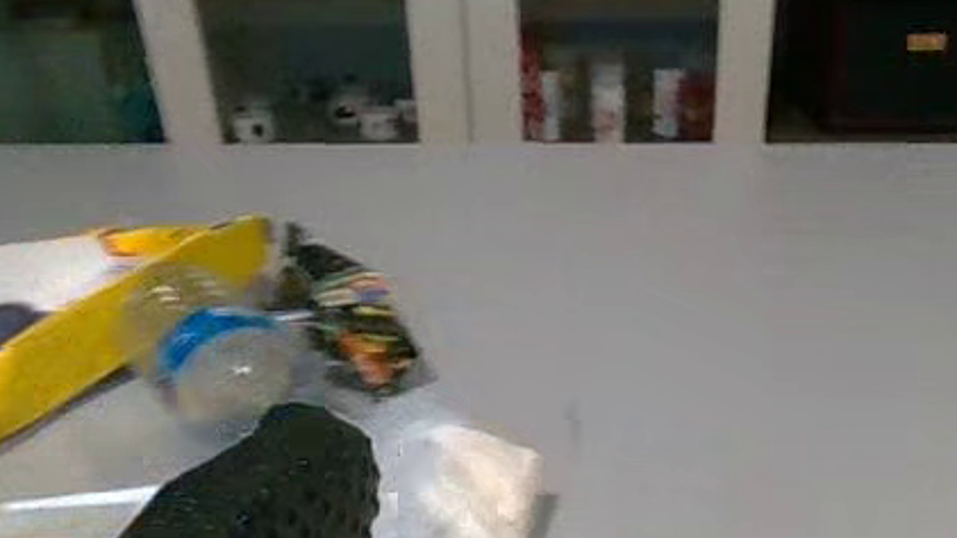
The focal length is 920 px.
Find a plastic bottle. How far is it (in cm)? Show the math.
Position in the image: (214, 355)
Edge pixels: (168, 402), (238, 304)
Span in the image = √((238 − 168)² + (402 − 304)²) = 120 px
Actual span ≈ 4.1 cm
Depth = focal length × actual span / span in the image = 920 × 4.1 / 120 = 31.4 cm
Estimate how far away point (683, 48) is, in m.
1.114
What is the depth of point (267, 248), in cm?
41.9
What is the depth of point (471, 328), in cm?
41.7
